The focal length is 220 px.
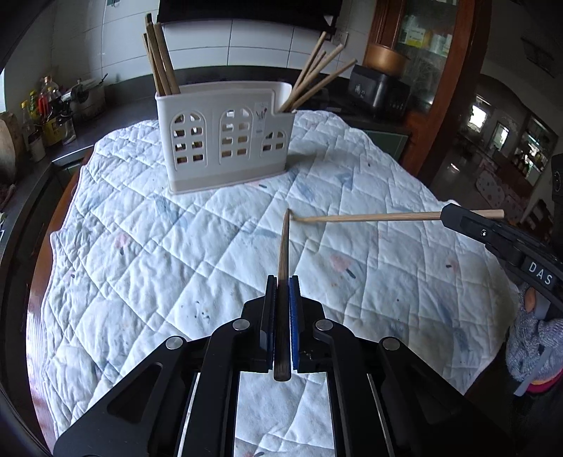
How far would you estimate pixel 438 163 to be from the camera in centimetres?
102.3

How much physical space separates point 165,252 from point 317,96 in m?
0.94

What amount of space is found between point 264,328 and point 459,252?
37.7 centimetres

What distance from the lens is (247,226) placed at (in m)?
0.26

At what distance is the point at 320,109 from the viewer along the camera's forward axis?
77.7 centimetres

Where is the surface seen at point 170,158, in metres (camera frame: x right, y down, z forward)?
(-0.148, -0.089, 0.245)

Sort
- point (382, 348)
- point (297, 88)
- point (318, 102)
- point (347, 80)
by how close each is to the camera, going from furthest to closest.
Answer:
point (347, 80) → point (318, 102) → point (297, 88) → point (382, 348)

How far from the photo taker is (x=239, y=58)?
0.83 m

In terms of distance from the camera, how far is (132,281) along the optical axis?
18.5 centimetres

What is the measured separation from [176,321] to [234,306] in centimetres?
5.9

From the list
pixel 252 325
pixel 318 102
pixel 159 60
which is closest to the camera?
pixel 252 325

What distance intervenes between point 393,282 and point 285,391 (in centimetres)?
17.6

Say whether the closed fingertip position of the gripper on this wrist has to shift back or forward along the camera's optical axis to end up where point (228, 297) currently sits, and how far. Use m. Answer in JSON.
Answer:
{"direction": "forward", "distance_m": 0.066}

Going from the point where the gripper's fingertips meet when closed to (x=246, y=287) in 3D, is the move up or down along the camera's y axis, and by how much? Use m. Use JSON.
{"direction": "down", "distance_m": 0.025}

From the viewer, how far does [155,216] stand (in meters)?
0.25

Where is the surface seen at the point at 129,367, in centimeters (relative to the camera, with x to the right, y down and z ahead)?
(-13.9, 12.6, 12.6)

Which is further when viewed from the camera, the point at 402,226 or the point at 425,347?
the point at 402,226

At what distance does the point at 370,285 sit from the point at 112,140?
62.8 centimetres

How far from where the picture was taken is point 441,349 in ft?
0.57

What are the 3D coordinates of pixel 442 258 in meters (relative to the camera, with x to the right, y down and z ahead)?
(0.250, 0.050, 0.274)

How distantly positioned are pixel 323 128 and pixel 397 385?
23.43 inches

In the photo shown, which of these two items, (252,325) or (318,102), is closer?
(252,325)

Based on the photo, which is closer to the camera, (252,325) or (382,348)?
(382,348)

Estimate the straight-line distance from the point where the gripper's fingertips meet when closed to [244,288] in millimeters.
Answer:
89

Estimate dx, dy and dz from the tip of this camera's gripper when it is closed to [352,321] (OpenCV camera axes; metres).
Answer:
(0.069, 0.060, 0.066)

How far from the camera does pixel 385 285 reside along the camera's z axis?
0.23 metres

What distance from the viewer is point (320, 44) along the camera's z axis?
8.47 inches
